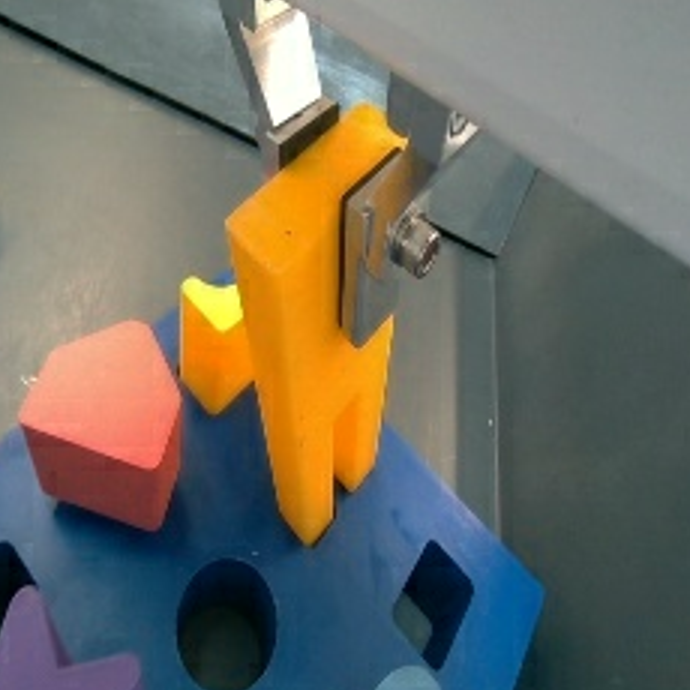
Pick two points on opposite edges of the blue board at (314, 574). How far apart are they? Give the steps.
Physical span ≈ 23.9 cm
Edge pixels: (31, 574), (529, 574)
Span in the image = 529 − 31 = 498 px
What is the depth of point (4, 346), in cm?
29.3
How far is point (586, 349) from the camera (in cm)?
31.7
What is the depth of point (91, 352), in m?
0.186
